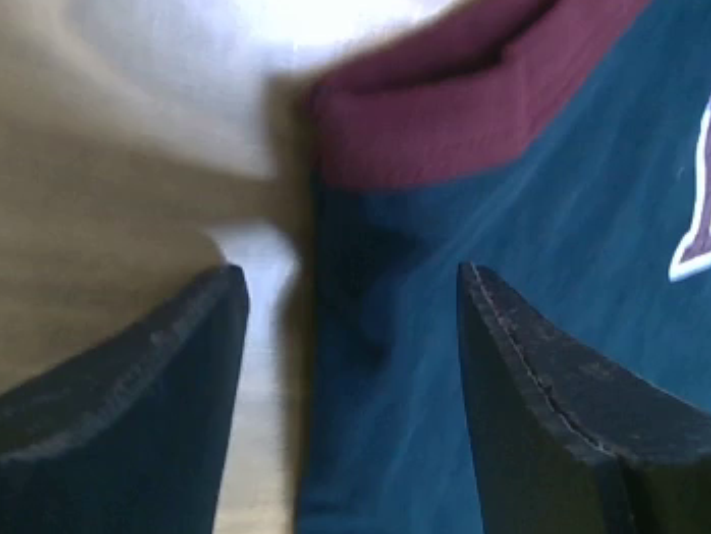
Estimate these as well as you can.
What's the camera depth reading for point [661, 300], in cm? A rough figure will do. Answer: Around 20 cm
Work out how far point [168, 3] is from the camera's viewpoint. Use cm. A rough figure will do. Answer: Around 13 cm
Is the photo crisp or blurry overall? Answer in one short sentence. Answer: The photo is somewhat blurry overall.
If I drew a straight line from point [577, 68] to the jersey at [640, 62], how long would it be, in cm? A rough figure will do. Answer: Around 2 cm
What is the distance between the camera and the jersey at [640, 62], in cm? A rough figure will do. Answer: Around 18 cm
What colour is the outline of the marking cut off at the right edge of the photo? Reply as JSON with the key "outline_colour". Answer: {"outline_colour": "white"}
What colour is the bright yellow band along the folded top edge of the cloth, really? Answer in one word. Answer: Maroon
